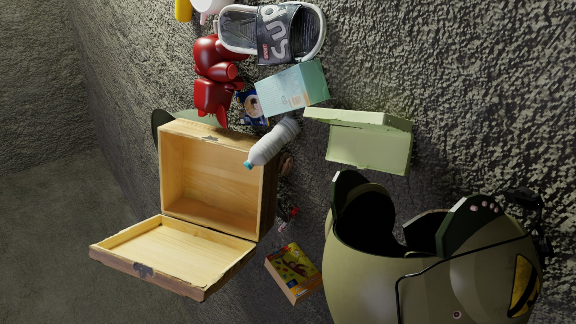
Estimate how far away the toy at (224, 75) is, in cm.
93.0
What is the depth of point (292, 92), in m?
0.758
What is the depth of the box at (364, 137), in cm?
65.8
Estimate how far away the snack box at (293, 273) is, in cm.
100.1
